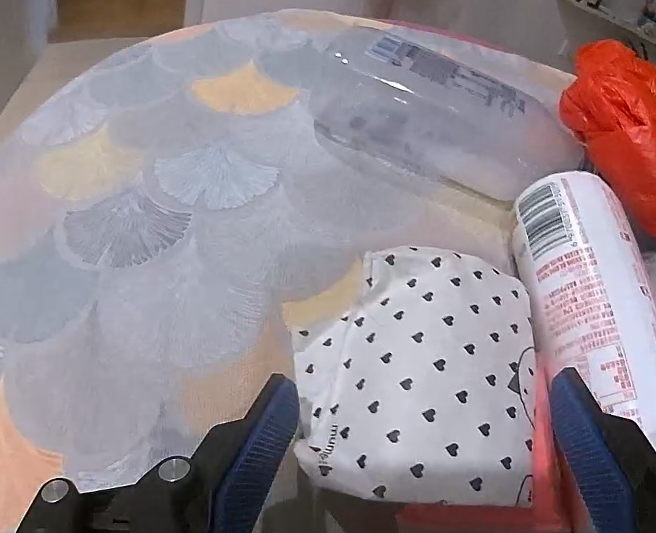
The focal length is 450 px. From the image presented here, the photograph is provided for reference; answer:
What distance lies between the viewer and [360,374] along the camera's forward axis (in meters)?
0.12

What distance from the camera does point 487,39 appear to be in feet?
5.29

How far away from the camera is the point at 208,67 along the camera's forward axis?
0.791 feet

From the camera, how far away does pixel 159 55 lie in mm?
243

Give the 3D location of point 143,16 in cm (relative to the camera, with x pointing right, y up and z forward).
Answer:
(-99.7, 121.6, 184.5)

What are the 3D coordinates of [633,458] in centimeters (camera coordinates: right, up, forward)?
(5.7, -3.9, 6.6)

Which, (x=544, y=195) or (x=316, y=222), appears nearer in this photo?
(x=544, y=195)

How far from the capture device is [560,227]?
0.471ft

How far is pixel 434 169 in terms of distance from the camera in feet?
0.68

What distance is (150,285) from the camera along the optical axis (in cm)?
15.7

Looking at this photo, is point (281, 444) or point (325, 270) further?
point (325, 270)

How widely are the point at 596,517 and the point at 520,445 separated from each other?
0.04m

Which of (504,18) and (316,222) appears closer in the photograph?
(316,222)

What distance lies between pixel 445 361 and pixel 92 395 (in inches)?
4.48

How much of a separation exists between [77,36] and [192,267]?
220.5cm

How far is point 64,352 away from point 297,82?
0.19 meters

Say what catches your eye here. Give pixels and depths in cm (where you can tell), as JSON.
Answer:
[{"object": "clear plastic bottle", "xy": [426, 113]}, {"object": "white tube", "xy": [584, 294], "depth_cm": 12.6}, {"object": "orange bag", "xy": [635, 148], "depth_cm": 14.5}, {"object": "round table", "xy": [86, 250], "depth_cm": 16.1}]

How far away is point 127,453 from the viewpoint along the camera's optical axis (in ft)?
0.40
